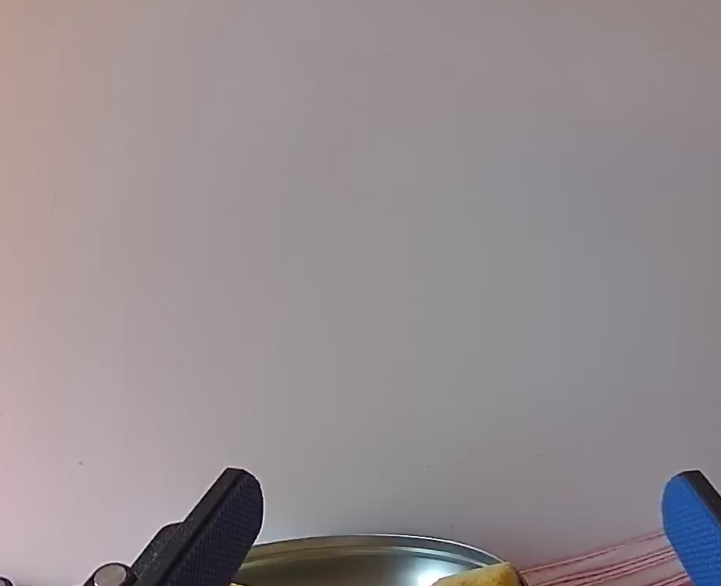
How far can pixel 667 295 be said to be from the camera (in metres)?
0.443

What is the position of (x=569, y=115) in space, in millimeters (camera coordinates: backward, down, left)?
(-463, -196, -216)

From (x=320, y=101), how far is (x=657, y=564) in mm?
580

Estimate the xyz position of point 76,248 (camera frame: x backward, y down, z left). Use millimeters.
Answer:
(-484, -54, 326)

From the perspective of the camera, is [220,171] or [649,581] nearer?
[649,581]

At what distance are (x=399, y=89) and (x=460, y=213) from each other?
0.493 ft

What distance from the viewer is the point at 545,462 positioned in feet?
1.442

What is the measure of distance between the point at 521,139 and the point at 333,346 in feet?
0.921

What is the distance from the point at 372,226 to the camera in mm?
464

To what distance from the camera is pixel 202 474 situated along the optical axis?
0.457 metres

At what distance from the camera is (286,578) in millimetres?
398

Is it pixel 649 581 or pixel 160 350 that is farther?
pixel 160 350

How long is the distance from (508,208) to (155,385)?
399 mm

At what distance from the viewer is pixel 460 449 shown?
446mm

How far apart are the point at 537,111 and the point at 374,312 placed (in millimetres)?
271

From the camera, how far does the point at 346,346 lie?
0.457 metres

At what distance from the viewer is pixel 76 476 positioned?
1.527ft

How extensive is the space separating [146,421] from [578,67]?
60.6 cm

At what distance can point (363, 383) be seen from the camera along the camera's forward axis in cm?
45.4

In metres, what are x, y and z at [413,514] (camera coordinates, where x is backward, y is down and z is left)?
(-0.443, 0.218, -0.046)
